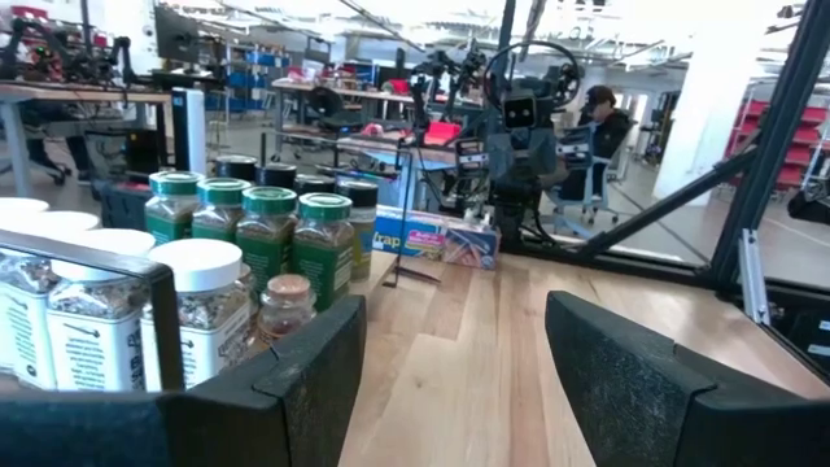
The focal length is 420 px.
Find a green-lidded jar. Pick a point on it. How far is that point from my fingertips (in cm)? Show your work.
Where the fingertips would meet: at (456, 310), depth ≈ 11.0 cm
Green-lidded jar: at (217, 214), depth ≈ 35.7 cm
Forward = object depth − fingertip depth = 35.7 − 11.0 = 24.7 cm
Right of the fingertips ≈ -18.1 cm
Down from the fingertips ≈ -3.8 cm
Distance = √(forward² + right² + down²) = √(24.7² + (-18.1)² + (-3.8)²) = 30.9 cm
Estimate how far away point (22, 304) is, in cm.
22.7
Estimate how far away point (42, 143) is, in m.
3.443
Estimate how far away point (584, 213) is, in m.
4.733
